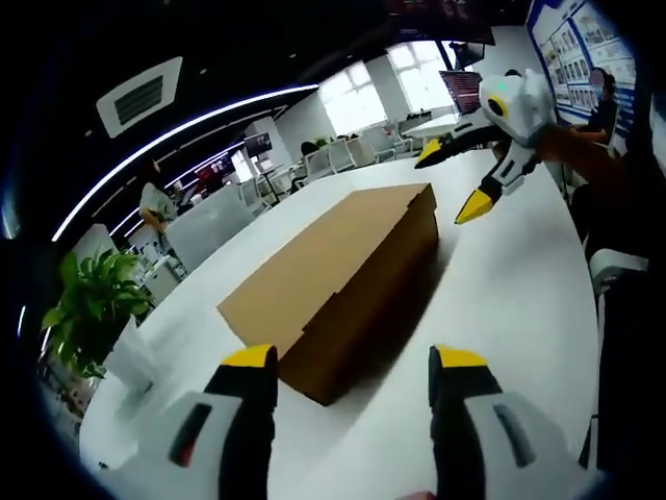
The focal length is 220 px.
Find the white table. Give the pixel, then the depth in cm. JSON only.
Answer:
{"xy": [500, 302], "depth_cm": 19.5}

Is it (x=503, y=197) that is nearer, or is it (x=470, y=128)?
(x=470, y=128)

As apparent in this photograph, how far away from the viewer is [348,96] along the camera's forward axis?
15.765ft

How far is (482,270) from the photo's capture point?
0.24m

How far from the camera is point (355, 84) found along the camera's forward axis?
4.49 metres

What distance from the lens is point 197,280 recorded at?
66.0 centimetres

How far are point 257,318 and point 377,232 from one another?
5.92 inches

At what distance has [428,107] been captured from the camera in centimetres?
398.5

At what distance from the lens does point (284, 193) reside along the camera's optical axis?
4.53 m

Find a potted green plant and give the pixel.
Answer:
(88, 311)

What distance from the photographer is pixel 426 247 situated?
30.2 cm

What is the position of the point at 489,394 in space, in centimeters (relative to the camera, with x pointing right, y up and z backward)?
(5.2, -5.2, -5.5)

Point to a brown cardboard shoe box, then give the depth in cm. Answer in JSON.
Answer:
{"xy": [339, 277], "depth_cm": 19.3}

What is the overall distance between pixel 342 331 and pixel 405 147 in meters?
3.69

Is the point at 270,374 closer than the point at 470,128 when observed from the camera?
Yes

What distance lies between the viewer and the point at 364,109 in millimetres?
4848

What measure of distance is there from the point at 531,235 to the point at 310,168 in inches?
126.99

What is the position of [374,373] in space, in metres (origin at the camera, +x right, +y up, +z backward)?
(0.027, -0.121, -0.196)

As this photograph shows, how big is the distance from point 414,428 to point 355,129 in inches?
248.38

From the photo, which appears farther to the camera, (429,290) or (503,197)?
(503,197)
